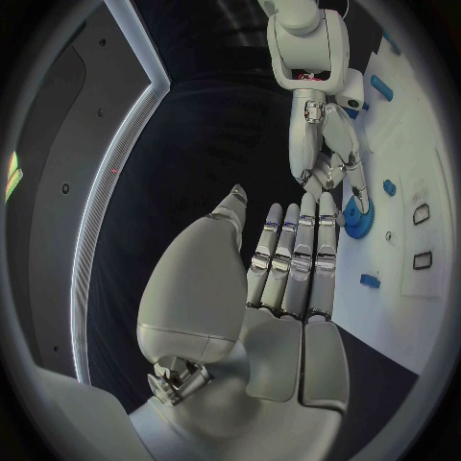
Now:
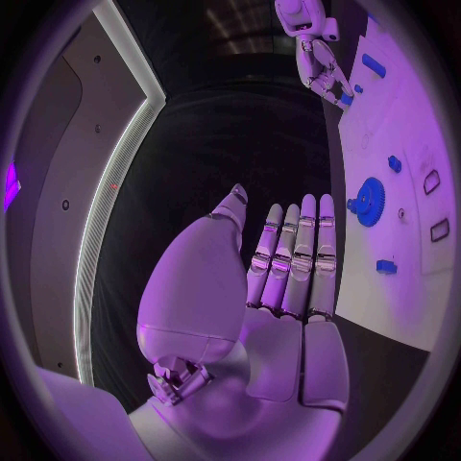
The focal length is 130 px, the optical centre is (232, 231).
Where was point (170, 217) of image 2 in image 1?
[170, 206]
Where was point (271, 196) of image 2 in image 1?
[270, 194]
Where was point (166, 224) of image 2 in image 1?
[166, 212]
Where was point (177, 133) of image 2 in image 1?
[180, 121]
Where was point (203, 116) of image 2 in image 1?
[207, 107]
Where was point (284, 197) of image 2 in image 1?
[284, 196]
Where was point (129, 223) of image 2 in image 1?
[129, 209]
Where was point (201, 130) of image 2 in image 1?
[205, 120]
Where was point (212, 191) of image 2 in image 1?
[213, 184]
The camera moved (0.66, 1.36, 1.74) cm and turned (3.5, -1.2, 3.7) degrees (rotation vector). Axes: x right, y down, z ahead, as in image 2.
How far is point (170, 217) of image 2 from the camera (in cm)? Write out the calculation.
In image 1: (170, 206)
Lens distortion: too large to triangulate
Depth by eye ≈ 67.2 cm
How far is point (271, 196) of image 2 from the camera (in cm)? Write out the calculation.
In image 1: (270, 194)
Lens distortion: too large to triangulate
Depth by eye ≈ 57.4 cm
